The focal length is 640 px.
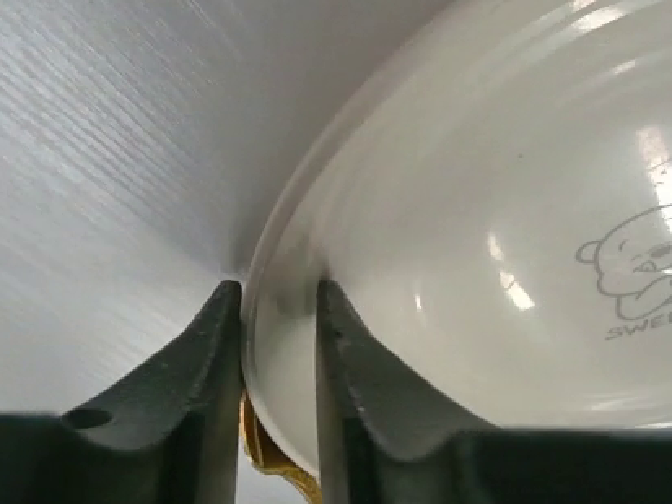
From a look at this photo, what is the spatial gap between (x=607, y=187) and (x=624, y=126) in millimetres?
14

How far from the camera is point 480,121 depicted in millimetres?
121

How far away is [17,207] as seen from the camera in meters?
0.128

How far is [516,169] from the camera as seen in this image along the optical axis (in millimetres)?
129

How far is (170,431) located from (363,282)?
8.3 centimetres

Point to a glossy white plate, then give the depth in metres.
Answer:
[557,218], 0.138 metres

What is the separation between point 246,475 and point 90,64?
158 millimetres

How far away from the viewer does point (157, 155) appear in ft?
0.400

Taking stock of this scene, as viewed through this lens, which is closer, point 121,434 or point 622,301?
point 121,434

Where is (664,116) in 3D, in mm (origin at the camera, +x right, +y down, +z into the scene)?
(63, -26, 123)

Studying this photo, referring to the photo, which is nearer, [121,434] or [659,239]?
[121,434]

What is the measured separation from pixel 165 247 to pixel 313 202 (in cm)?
3.6

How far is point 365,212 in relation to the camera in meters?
0.134

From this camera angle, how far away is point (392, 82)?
0.376ft

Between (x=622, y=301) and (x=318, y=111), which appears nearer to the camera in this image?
(x=318, y=111)

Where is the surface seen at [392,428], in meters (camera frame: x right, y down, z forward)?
(0.006, 0.019, 0.072)

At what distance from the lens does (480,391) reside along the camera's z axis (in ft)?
0.592

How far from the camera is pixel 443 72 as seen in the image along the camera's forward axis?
114mm
